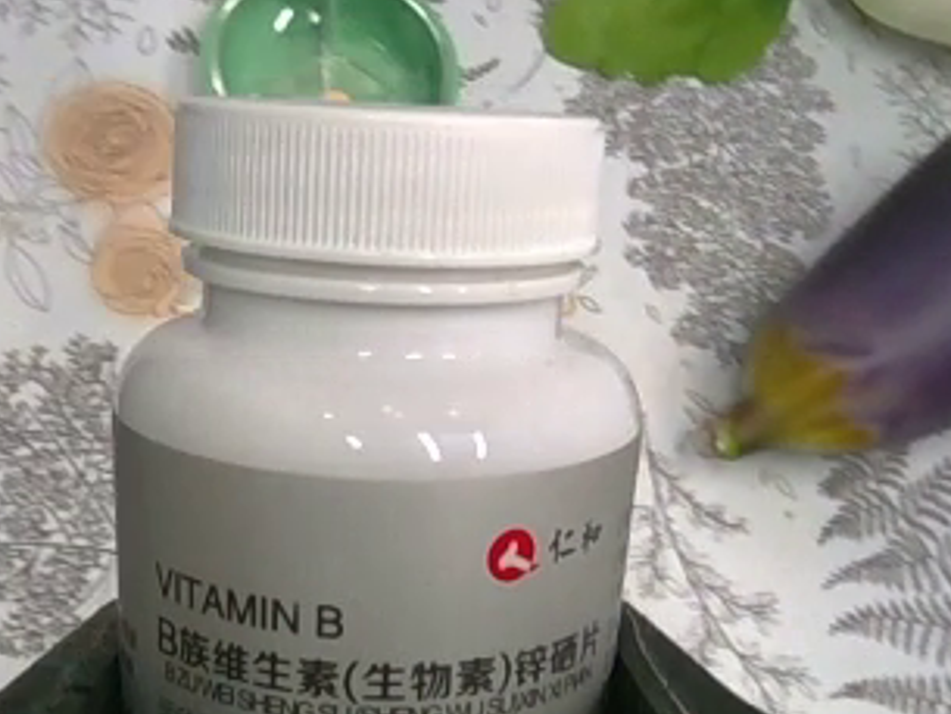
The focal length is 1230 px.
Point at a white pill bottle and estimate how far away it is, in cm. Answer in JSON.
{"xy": [375, 456], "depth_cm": 9.6}
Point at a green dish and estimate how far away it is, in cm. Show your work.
Location: (300, 35)
Opposite edges: (207, 30), (450, 42)
Apparent span = sqrt((450 - 207)^2 + (42 - 30)^2) = 243 px
True span ≈ 7.0 cm
Distance from the camera = focal length * true span / apparent span = 1230 * 7.0 / 243 = 35.4 cm
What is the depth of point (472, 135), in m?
0.095
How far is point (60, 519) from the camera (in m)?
0.311
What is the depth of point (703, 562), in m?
0.336
